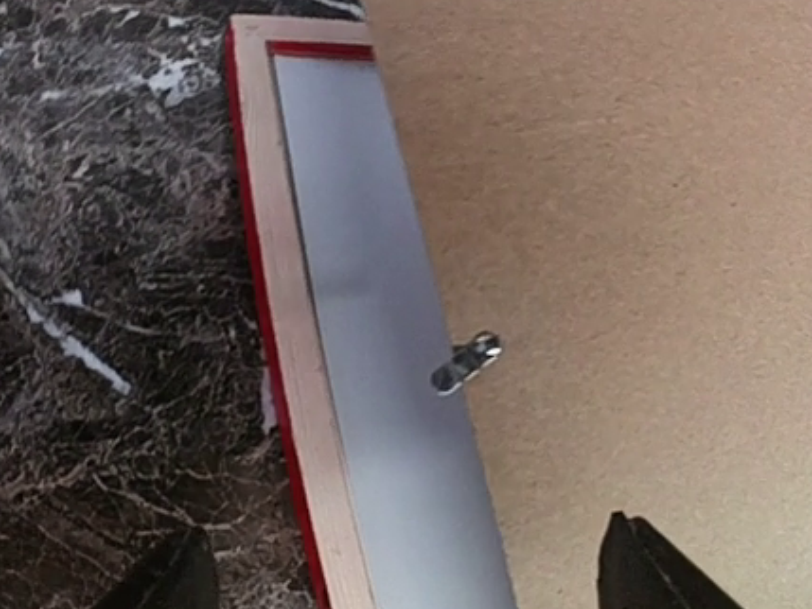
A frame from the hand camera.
how much further forward from the gripper tips to the small metal clip near (x=472, y=356)
a. 4.5 centimeters
b. 28.4 centimeters
c. 8.3 centimeters
d. 15.3 centimeters
=> c. 8.3 centimeters
What left-right shift would put the TCP in line with the small metal clip near (x=472, y=356)? Report lengths in cm.
=> 1.9 centimeters right
